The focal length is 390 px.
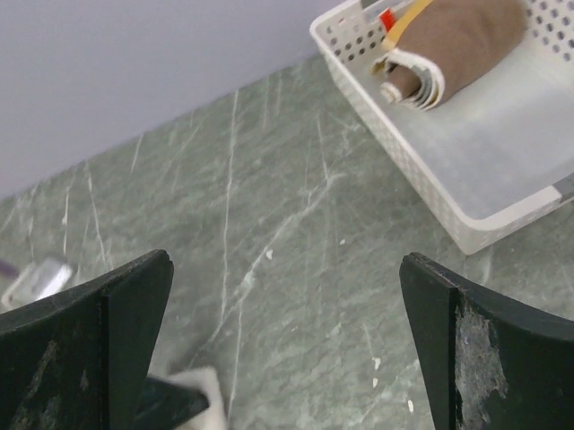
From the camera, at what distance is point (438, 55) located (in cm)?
36.2

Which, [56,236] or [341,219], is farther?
[56,236]

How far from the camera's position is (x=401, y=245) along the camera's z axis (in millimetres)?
360

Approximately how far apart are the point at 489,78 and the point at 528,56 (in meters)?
0.047

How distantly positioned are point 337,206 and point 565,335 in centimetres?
33.8

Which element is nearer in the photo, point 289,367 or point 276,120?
point 289,367

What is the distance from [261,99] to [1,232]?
0.411 meters

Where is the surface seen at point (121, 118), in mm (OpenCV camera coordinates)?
(-223, -130, 530)

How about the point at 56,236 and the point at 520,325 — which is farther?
the point at 56,236

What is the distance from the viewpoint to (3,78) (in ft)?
1.464

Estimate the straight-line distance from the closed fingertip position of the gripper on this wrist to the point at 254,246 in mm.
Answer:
265

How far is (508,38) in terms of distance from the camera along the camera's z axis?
0.387m

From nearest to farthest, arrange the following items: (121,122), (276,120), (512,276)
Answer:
(512,276), (276,120), (121,122)

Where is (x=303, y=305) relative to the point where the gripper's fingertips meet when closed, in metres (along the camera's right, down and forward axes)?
(0.016, 0.067, 0.216)

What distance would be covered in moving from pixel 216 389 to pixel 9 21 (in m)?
0.419

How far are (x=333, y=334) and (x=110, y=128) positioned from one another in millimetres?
411

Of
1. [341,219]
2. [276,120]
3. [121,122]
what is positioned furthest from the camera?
[121,122]

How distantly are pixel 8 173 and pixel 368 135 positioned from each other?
0.503 meters

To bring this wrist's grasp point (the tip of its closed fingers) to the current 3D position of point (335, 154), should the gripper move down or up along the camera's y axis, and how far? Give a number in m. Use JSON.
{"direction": "up", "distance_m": 0.085}

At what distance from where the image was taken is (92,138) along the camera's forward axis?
0.546 m

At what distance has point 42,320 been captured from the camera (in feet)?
0.271

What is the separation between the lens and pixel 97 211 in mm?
512

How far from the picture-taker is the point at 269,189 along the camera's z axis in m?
0.439

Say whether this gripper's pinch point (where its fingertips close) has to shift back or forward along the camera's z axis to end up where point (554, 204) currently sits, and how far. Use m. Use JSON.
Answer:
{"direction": "forward", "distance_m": 0.117}

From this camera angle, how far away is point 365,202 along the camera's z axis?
1.288ft

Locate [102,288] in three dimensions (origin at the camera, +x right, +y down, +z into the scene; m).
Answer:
(-0.048, 0.019, 0.104)

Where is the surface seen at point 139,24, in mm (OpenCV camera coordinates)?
(-163, -211, 433)
